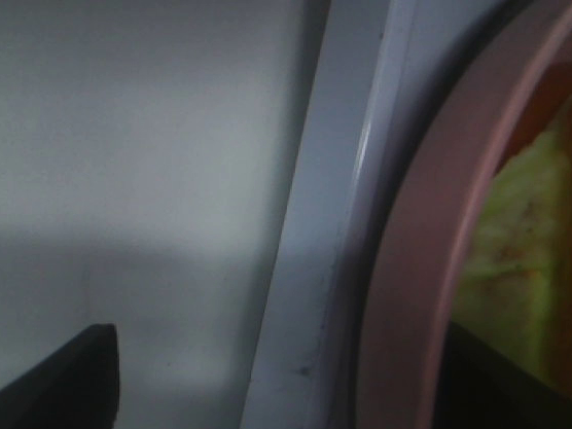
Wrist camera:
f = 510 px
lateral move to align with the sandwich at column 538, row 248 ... right: 6 centimeters
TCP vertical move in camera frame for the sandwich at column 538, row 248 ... up
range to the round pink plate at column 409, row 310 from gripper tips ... 4 centimeters
